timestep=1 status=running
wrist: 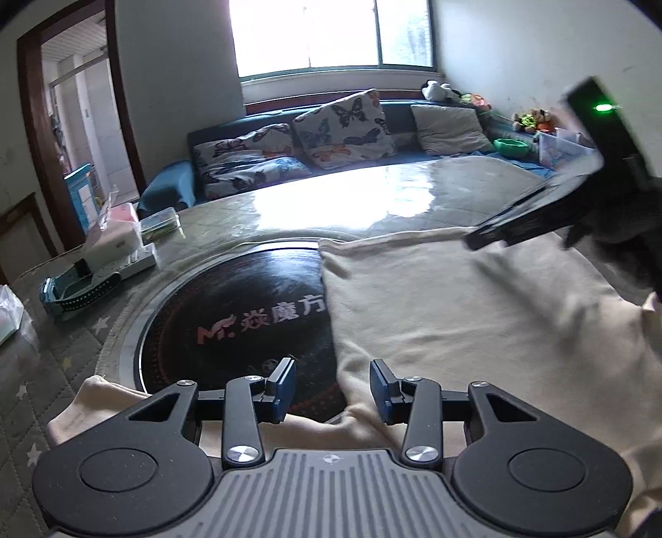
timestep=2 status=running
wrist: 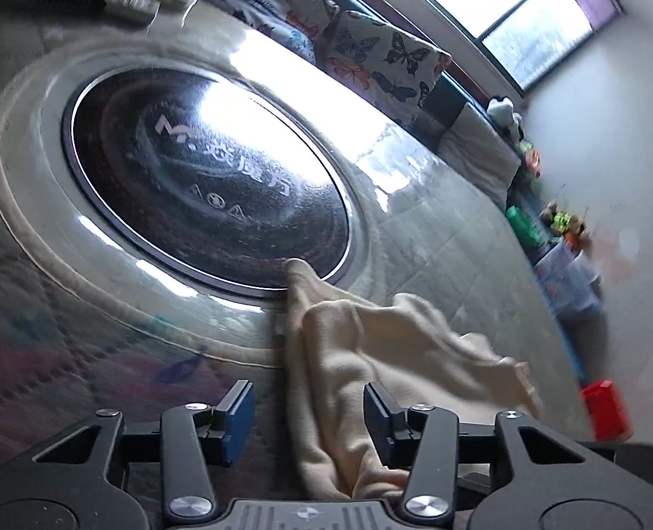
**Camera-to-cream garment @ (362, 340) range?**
0.21 m

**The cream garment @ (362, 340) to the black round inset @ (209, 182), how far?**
0.14 m

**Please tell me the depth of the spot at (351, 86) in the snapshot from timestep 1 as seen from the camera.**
2.32 m

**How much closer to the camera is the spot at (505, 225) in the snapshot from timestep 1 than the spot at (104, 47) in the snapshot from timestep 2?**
0.05 m

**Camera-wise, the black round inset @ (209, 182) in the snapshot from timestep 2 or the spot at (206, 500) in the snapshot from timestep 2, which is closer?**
The spot at (206, 500) in the snapshot from timestep 2

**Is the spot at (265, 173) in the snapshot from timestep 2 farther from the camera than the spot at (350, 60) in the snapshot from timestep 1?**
No

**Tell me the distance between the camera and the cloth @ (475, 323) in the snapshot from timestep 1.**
0.22 m

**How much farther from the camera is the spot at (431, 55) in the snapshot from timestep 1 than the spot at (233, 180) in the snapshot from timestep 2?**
2.12 m

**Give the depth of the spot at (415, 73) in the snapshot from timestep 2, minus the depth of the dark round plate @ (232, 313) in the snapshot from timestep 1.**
1.63 m

